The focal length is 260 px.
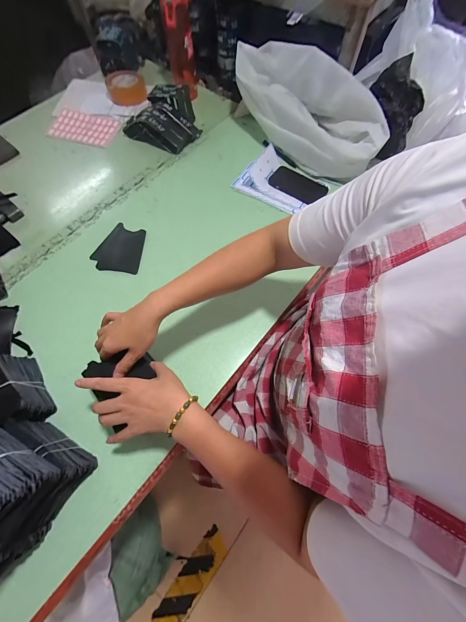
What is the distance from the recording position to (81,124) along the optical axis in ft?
2.628

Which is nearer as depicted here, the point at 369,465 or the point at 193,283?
the point at 369,465

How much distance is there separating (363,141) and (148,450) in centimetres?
79.1

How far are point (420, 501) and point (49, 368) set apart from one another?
58.3 cm

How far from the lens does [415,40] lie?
0.615m

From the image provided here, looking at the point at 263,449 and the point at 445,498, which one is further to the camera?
the point at 263,449

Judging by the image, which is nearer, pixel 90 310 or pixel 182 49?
pixel 90 310

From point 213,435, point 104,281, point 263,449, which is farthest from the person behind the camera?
point 104,281

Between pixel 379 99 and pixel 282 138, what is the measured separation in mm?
227

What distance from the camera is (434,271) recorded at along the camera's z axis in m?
0.200

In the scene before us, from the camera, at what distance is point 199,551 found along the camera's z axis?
0.974m

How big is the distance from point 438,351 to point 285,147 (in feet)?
2.262

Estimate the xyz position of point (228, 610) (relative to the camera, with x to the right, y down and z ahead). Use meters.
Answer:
(-0.014, 1.039, 0.907)

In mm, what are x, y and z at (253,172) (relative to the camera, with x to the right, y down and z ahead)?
(52, -358, 675)

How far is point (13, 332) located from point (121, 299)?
0.719 feet

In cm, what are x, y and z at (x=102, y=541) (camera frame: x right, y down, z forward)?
(-20.4, 36.0, 40.9)

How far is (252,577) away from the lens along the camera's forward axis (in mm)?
963

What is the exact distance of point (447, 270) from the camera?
0.193 metres

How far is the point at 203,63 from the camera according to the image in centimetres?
88.9

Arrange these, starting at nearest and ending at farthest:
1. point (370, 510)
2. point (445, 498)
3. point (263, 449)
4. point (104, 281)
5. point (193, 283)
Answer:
point (445, 498) → point (370, 510) → point (193, 283) → point (263, 449) → point (104, 281)

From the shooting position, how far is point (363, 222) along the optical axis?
0.892 feet

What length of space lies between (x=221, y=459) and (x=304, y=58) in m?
0.859

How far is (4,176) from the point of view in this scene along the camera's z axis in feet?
2.256
